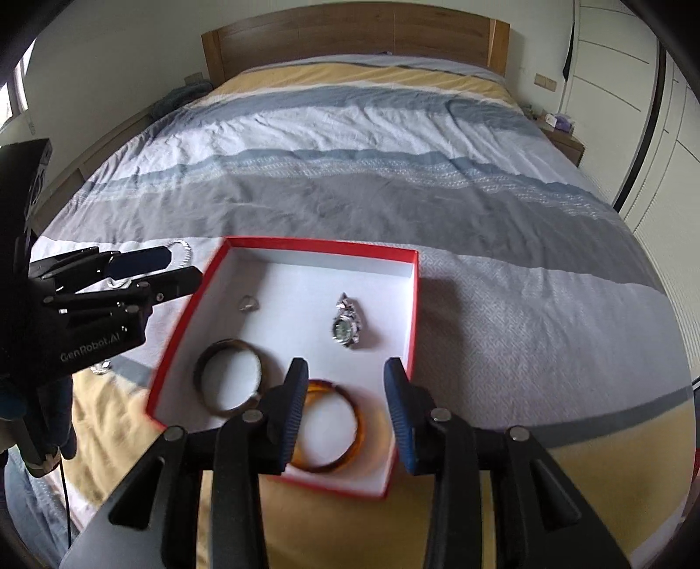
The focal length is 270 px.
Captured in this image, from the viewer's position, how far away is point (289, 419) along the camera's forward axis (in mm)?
81

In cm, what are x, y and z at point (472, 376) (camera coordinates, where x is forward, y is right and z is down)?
(20.1, 10.6, 6.9)

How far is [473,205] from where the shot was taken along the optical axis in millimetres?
332

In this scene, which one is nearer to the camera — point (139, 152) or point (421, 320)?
point (421, 320)

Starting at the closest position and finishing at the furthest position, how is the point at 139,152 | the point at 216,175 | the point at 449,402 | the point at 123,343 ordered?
the point at 123,343, the point at 449,402, the point at 216,175, the point at 139,152

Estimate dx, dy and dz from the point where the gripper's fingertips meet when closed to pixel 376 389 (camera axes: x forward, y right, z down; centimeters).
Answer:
(7.7, 2.3, 4.0)

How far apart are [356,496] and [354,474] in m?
0.032

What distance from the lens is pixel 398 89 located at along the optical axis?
80.5 cm

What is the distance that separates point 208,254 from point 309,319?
0.543 ft

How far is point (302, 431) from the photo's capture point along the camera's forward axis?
0.191m

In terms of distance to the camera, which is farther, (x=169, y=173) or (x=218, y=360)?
(x=169, y=173)

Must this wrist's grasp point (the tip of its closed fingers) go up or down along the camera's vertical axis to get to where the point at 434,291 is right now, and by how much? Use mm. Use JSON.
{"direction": "up", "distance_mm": 39}

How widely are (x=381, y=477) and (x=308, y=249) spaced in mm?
215

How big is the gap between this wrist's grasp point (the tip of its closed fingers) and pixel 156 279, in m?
0.122

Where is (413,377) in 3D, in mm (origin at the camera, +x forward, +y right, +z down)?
(207, 55, 68)

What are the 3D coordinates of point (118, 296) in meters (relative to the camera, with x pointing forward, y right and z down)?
(0.100, -0.116, 0.001)

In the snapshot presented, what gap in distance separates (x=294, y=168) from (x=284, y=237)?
21.9 cm

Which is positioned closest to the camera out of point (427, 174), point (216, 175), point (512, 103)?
point (427, 174)

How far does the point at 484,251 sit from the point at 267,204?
0.951ft

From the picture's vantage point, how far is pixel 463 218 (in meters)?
0.314

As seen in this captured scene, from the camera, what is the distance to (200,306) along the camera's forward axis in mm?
242

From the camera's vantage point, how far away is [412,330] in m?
0.196

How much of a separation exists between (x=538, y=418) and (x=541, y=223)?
281 mm

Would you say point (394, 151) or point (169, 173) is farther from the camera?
point (169, 173)

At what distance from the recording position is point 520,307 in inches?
9.19

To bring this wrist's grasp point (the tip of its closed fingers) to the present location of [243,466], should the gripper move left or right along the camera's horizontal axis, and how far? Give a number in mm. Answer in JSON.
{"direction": "left", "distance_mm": 28}

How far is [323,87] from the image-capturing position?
32.94 inches
